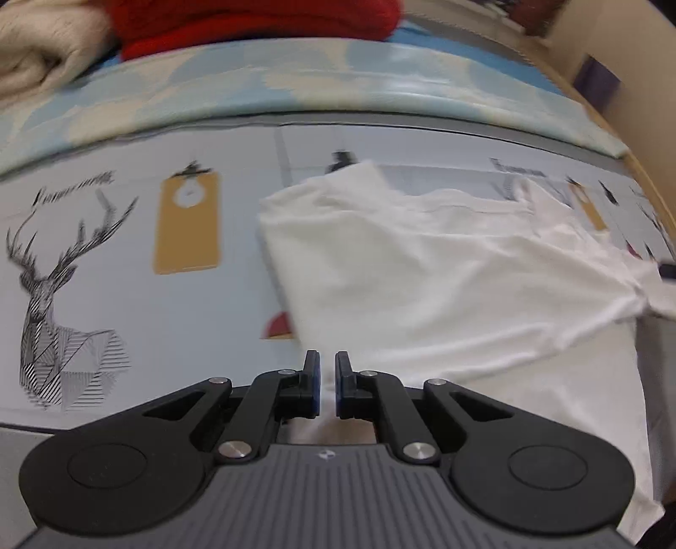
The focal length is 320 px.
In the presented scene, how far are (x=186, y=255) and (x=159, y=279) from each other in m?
0.031

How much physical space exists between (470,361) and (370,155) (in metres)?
0.245

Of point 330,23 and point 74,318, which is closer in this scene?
point 74,318

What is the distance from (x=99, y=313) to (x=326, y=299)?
0.618 feet

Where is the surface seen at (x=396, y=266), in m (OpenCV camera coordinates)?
(0.057, -0.013, 0.261)

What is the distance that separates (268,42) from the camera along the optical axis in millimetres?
438

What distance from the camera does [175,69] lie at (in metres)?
0.381

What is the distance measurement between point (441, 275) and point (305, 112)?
268 mm

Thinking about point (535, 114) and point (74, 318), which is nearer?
point (74, 318)

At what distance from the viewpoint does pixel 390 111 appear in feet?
1.296

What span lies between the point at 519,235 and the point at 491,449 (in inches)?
12.35

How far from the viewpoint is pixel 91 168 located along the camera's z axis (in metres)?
0.267

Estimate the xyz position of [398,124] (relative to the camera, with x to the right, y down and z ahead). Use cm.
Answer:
(9.3, -21.4, 38.1)

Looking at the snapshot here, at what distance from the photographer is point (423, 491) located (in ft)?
0.151

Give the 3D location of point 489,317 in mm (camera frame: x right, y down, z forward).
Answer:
(147, 33, 260)

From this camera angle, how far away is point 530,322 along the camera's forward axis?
266 millimetres

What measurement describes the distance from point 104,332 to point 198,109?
0.283 m

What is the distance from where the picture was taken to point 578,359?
25.1 centimetres

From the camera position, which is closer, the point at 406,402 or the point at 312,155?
the point at 406,402

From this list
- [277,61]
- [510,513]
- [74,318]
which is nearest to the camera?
[510,513]

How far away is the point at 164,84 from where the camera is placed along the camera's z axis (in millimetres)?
357

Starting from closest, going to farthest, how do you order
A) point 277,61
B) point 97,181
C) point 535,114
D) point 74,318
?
point 74,318 → point 97,181 → point 277,61 → point 535,114

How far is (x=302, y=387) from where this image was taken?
101 mm
